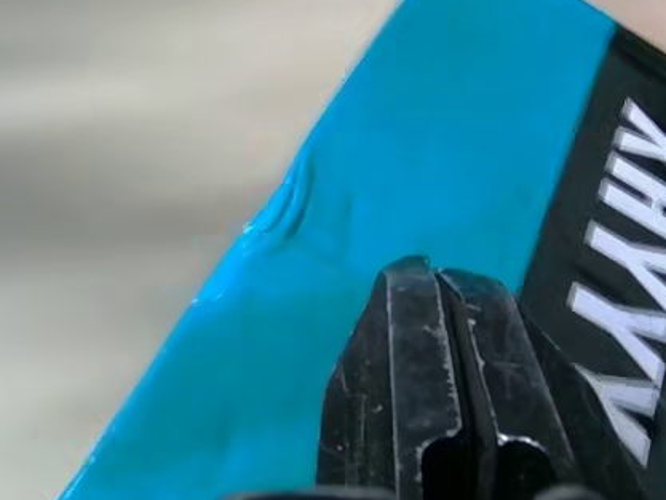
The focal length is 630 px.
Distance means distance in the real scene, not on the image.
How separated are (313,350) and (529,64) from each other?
0.277ft

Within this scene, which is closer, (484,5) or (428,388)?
(428,388)

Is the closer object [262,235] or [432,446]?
[432,446]

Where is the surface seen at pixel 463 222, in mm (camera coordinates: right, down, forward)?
(25, -5, 116)

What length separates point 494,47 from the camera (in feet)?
0.462

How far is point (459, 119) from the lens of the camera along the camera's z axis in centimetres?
12.9

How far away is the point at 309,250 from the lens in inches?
4.34

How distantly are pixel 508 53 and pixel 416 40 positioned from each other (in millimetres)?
22

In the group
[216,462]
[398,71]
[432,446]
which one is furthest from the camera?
[398,71]

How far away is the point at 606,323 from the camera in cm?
11.3

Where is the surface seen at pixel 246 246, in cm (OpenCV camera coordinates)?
(-1.4, -0.1, 11.0)

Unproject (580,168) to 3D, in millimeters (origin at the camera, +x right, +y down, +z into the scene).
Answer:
(52, -17, 129)

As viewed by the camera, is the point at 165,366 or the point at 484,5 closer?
the point at 165,366

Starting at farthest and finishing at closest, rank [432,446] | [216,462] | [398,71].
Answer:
[398,71], [216,462], [432,446]

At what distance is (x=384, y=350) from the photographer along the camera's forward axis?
70 millimetres

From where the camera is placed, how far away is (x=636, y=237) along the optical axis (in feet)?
0.408

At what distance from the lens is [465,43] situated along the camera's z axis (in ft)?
0.458

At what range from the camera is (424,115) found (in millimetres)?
128

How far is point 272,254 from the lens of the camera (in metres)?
0.109

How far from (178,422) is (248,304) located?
0.021 meters

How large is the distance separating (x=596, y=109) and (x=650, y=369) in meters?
0.060

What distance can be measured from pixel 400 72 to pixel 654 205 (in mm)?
61

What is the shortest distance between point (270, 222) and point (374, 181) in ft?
0.069
